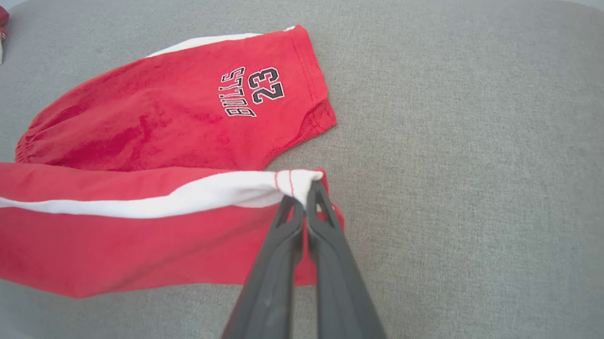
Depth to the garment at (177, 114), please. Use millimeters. approximately 275 millimeters
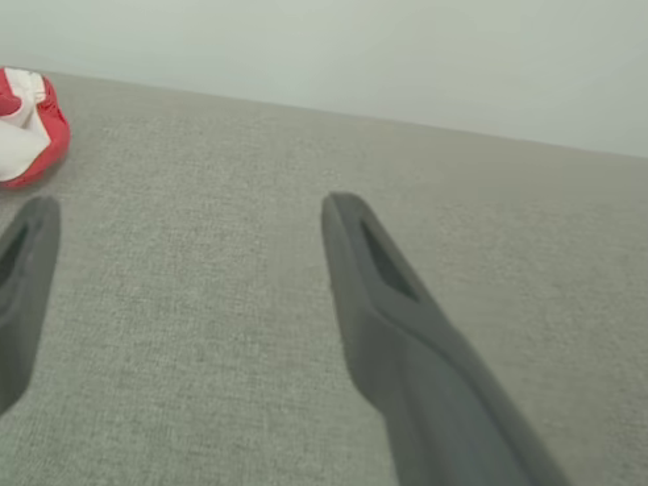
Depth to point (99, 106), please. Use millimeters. approximately 420 millimeters
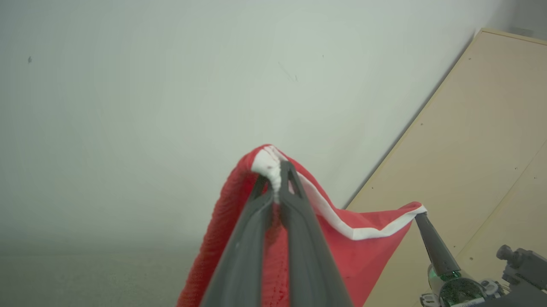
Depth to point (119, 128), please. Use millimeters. approximately 402 millimeters
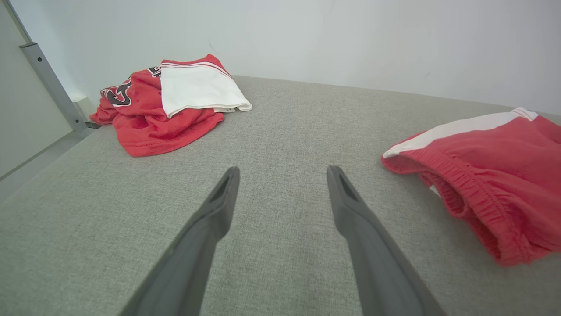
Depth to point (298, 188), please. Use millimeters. approximately 209 millimeters
